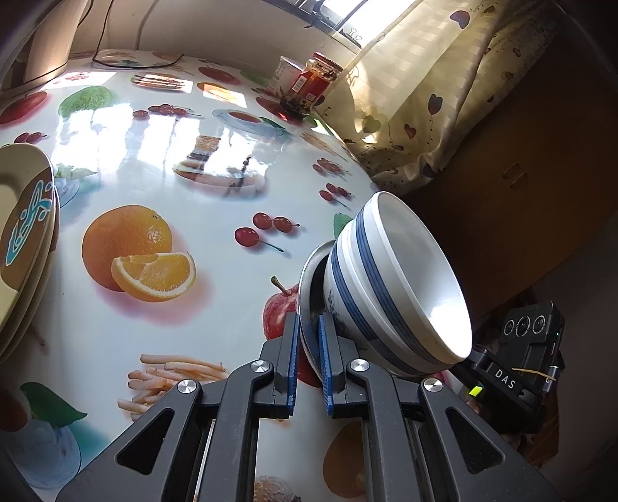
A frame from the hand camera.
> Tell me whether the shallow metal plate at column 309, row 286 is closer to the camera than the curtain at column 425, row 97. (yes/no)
yes
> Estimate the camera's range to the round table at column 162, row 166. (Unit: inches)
~6.4 inches
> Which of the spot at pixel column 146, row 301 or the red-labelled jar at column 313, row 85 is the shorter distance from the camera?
the spot at pixel column 146, row 301
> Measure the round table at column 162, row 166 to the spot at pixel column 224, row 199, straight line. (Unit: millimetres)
~65 millimetres
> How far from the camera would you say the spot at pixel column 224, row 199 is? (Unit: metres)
~0.186 metres
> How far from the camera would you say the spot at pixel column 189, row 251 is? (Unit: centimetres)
~14.4 centimetres
